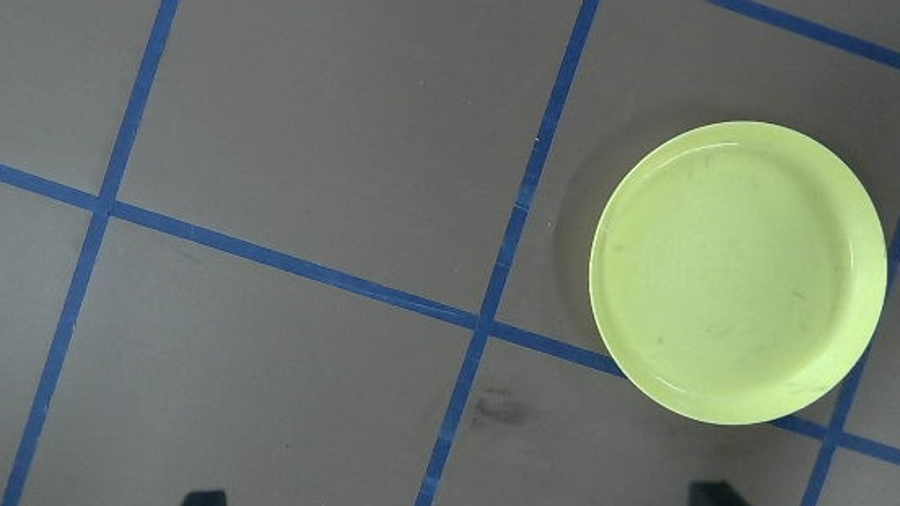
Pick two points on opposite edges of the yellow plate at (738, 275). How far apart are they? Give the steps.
Actual size ≈ 18.5 cm
Opposite edges: (738, 122), (738, 423)
Size in pixels = 423 - 122 = 301 px
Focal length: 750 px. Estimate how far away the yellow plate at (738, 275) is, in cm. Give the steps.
Distance = focal length · actual size / size in pixels = 750 · 18.5 / 301 = 46.1 cm
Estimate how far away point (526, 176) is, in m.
0.46
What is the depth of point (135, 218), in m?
0.46
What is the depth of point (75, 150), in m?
0.45
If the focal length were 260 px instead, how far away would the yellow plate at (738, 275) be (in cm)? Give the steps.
Distance = focal length · actual size / size in pixels = 260 · 18.5 / 301 = 16.0 cm
